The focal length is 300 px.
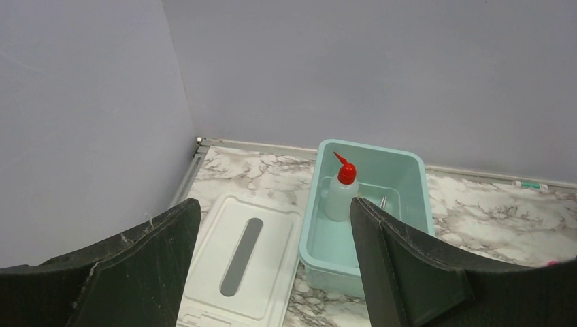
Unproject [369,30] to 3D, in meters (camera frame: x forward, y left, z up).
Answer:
(0.572, -0.152, 0.265)

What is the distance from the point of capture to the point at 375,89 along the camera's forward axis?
2.166ft

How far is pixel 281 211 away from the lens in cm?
66.5

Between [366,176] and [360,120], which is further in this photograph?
[360,120]

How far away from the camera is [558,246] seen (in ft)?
2.10

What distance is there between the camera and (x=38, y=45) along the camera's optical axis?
0.34m

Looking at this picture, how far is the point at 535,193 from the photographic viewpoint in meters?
0.74

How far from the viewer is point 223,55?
2.134 feet

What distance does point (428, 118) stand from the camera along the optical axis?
0.70 metres

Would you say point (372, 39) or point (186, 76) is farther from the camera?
point (186, 76)

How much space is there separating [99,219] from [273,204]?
0.34m

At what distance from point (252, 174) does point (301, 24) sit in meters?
0.36

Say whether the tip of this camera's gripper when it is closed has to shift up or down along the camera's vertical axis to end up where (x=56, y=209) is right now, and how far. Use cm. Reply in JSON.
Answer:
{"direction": "down", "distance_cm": 3.8}

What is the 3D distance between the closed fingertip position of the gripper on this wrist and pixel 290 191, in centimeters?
56.1

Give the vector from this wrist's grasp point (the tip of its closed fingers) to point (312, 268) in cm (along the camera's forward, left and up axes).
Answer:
(28.4, -3.9, -13.0)

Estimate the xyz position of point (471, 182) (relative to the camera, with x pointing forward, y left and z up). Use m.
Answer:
(0.759, -0.468, -0.041)

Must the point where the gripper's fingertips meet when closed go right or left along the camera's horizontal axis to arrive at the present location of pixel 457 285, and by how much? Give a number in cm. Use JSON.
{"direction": "right", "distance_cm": 4.0}

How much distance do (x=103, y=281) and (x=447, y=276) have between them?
0.08 meters

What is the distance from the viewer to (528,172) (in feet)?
2.53

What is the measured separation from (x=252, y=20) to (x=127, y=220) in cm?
46.0

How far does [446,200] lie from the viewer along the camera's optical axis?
0.71 m

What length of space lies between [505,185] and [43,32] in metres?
0.97

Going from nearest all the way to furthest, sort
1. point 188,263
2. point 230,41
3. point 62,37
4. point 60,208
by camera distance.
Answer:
point 188,263 < point 62,37 < point 60,208 < point 230,41

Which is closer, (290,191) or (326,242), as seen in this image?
(326,242)

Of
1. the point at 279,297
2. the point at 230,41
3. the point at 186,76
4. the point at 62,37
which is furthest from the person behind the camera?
the point at 186,76

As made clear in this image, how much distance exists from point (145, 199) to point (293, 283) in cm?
34.8

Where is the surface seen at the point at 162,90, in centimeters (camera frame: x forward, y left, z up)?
(62.9, 27.5, 16.4)
